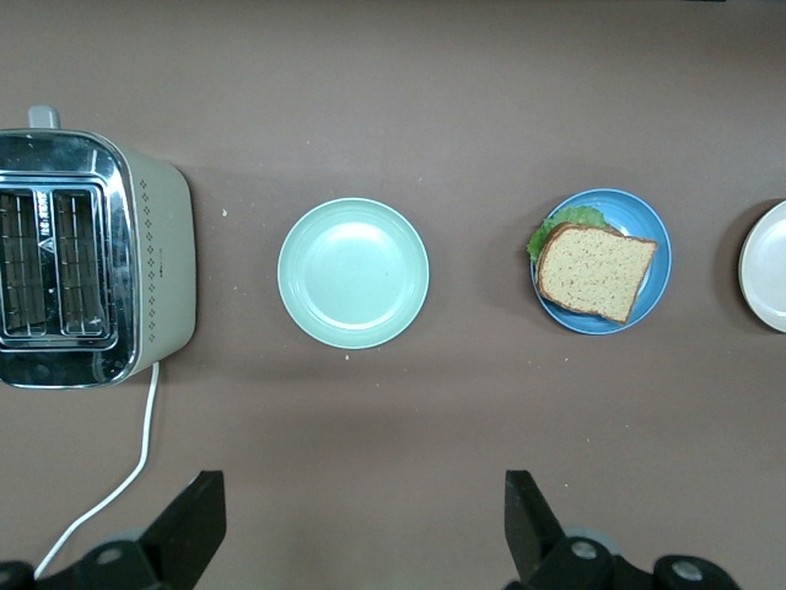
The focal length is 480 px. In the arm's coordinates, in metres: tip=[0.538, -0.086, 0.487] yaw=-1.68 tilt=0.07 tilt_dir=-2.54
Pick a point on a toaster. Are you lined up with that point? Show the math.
Toaster: pixel (92, 256)
Going straight down, the gripper lands at: (373, 295)
Offset right in the image ≈ -0.284 m
Offset up in the image ≈ 0.067 m
Image right, in the arm's axes = (cos(yaw), sin(yaw)) = (cos(-1.68), sin(-1.68)) = (-0.109, -0.994)
Image up, in the arm's axes = (-sin(yaw), cos(yaw)) = (0.994, -0.109)
Move = offset right * image right + offset up * image up = -0.284 * (-0.109, -0.994) + 0.067 * (0.994, -0.109) = (0.098, 0.275) m
Goal = tip + move = (0.538, -0.086) + (0.098, 0.275) = (0.636, 0.189) m
Distance to move = sqrt(0.098^2 + 0.275^2) = 0.292 m
Lined up (within 0.02 m)? 0.292 >= 0.02, so no
